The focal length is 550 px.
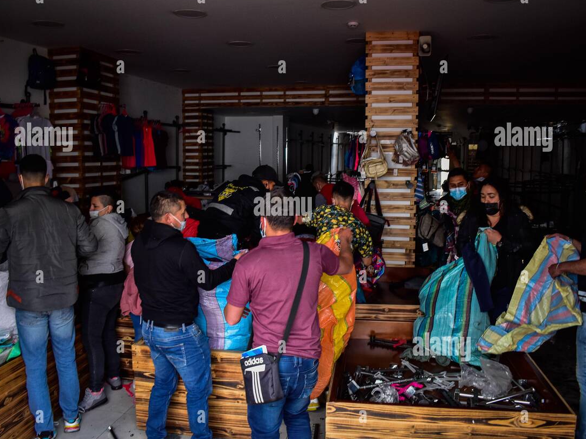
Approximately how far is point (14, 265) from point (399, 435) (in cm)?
264

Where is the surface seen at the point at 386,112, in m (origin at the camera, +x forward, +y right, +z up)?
(6.54, 1.11, 1.27)

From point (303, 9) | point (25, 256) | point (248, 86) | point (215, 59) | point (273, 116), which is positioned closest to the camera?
point (25, 256)

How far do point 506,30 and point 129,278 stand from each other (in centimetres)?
511

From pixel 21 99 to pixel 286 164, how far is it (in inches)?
301

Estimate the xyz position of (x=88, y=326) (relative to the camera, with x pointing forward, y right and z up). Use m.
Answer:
(4.12, -1.56, -0.82)

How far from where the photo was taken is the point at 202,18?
5.83 metres

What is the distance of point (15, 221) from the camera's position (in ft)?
11.2

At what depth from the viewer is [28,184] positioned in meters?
3.54

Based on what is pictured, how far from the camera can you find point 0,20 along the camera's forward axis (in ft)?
19.2

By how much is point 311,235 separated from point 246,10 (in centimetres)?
268

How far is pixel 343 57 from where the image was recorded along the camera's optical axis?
8070 millimetres

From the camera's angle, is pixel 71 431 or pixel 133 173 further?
pixel 133 173

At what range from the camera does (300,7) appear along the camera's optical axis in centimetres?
540

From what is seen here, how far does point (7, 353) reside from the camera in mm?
3647

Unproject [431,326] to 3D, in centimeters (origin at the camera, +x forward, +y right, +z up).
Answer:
(437, 110, -86)

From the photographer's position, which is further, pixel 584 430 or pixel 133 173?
pixel 133 173

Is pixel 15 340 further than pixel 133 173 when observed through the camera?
No

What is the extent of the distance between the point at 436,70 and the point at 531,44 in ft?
6.63

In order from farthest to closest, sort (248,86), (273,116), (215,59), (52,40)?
(273,116), (248,86), (215,59), (52,40)

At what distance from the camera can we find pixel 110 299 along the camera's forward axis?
416 centimetres

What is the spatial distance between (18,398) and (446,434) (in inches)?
110

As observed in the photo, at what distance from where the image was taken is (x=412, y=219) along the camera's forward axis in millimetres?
6604
